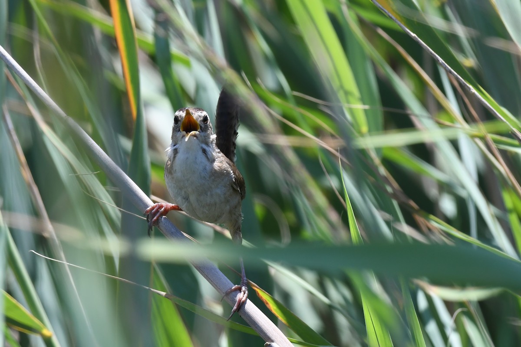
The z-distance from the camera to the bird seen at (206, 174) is 37.4 centimeters.
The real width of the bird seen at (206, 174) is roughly 3.8 centimeters.
